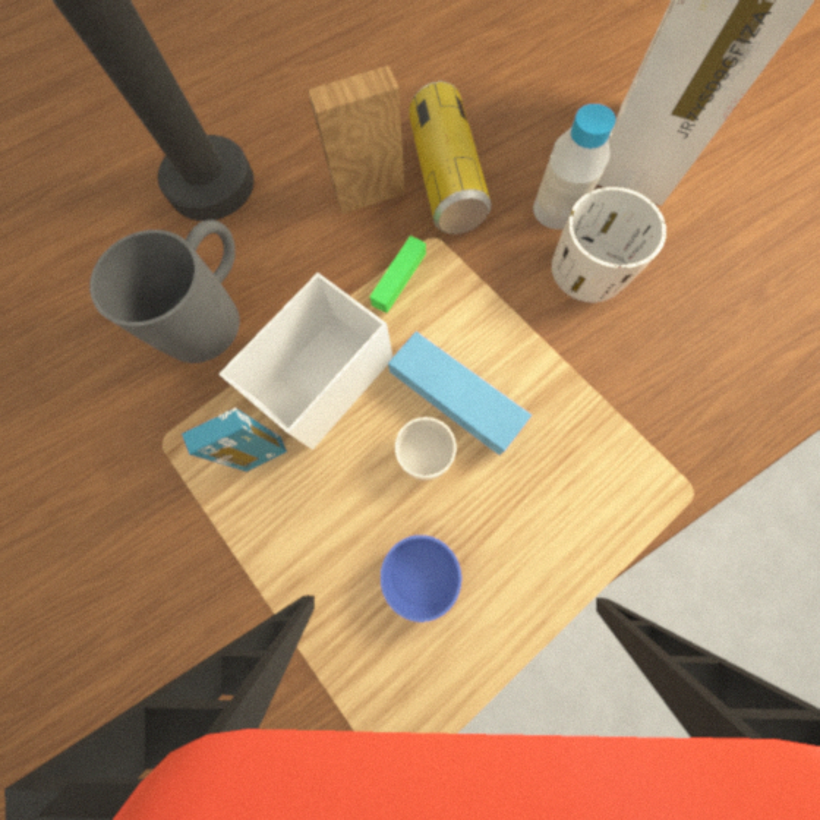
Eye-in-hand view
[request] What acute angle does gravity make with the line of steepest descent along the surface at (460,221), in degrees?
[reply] 0
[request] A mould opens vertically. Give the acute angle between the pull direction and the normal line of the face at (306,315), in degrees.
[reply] 90
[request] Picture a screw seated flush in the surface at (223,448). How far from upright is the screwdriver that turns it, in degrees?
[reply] 90
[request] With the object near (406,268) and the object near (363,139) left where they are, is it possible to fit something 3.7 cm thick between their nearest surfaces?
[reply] yes
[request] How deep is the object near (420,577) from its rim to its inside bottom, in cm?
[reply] 2.0
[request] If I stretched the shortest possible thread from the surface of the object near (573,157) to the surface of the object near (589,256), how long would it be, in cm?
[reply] 1.0
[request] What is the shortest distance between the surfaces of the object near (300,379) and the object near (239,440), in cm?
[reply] 0.9
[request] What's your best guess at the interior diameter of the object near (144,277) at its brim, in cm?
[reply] 7.6
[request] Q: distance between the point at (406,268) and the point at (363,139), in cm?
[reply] 10.8
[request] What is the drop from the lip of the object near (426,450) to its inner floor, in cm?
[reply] 2.2
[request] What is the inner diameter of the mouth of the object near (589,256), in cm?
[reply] 7.2
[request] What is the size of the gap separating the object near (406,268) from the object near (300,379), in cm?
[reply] 2.8
